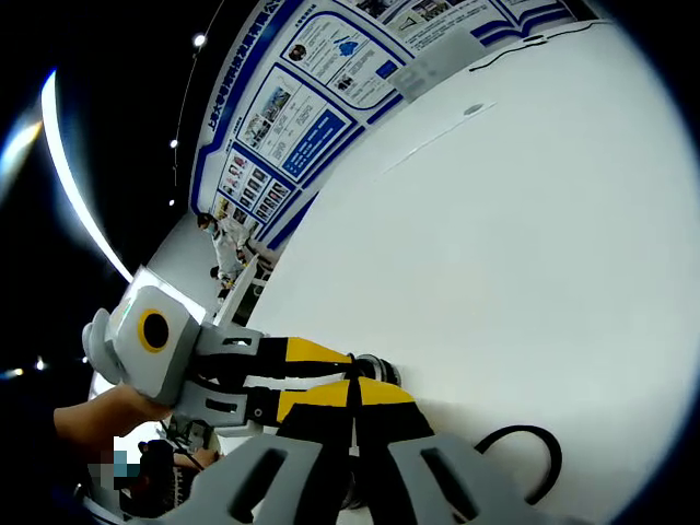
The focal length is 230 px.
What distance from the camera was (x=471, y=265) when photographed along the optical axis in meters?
0.145

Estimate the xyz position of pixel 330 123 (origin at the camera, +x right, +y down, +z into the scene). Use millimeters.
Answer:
(-235, -1472, 1961)

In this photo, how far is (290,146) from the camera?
2273 mm

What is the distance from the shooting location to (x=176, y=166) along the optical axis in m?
2.644

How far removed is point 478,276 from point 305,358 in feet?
0.409

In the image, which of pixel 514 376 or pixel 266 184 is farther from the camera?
pixel 266 184

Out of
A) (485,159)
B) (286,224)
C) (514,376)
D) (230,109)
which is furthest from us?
(286,224)

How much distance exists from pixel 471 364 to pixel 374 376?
0.058 meters

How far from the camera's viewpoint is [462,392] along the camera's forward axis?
0.100m

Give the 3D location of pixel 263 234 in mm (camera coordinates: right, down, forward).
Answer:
(-1578, -627, 3751)

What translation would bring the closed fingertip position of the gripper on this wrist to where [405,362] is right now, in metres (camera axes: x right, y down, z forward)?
(0.030, -0.001, 0.017)

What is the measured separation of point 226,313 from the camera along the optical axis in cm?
172.5

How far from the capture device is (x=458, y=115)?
30.9 cm

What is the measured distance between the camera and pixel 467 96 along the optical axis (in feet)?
1.094

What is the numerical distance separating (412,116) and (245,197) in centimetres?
319.1

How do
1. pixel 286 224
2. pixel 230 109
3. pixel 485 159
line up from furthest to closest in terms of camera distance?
pixel 286 224, pixel 230 109, pixel 485 159

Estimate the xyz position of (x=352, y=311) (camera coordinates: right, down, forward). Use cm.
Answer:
(-0.2, 4.0, 22.9)

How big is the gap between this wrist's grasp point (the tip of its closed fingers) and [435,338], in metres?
0.052

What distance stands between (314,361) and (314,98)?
2.376 metres

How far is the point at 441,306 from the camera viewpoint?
0.147 m

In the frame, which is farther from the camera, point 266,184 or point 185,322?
point 266,184

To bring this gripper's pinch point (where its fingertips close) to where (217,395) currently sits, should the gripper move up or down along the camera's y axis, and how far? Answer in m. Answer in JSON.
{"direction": "down", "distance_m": 0.019}

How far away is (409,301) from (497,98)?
35.4cm

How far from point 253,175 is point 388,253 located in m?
3.136

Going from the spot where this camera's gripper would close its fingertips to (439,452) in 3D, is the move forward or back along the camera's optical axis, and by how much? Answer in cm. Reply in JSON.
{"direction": "back", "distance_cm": 7.8}

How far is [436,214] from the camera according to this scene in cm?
20.9
